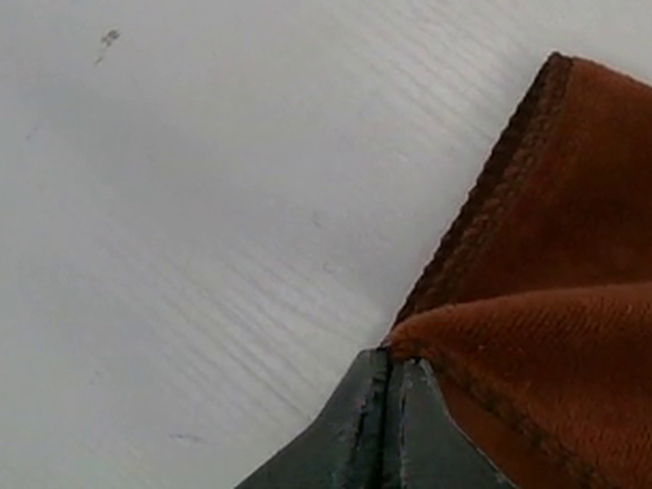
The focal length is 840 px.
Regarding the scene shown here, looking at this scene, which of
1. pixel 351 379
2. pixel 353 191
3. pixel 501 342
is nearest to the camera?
pixel 351 379

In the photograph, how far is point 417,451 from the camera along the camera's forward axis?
0.096 m

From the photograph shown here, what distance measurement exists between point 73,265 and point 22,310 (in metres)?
0.020

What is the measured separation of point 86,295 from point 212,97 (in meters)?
0.066

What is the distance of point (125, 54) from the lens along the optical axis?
0.794ft

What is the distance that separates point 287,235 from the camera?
0.233m

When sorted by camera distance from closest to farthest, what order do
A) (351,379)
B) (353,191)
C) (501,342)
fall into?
(351,379)
(501,342)
(353,191)

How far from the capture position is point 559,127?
208 millimetres

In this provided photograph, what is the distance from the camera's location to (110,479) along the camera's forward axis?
24.5 centimetres

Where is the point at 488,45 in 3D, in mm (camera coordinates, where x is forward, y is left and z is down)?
(220, -44, -54)

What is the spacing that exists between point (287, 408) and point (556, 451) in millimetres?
75

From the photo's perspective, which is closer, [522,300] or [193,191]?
[522,300]

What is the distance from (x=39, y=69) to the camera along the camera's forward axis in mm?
247

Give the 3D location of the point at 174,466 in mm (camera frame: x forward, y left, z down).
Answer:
(241, 41, 62)

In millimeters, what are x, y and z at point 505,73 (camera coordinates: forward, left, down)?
(219, -48, -46)

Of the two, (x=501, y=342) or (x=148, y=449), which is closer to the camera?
(x=501, y=342)

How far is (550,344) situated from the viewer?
199 mm

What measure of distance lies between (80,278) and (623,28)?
0.165 m

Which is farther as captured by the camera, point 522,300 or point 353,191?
point 353,191

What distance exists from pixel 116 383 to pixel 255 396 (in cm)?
4.0

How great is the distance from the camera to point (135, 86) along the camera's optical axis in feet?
0.792

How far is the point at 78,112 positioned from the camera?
24.5 cm

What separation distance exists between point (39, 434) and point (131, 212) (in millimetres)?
69
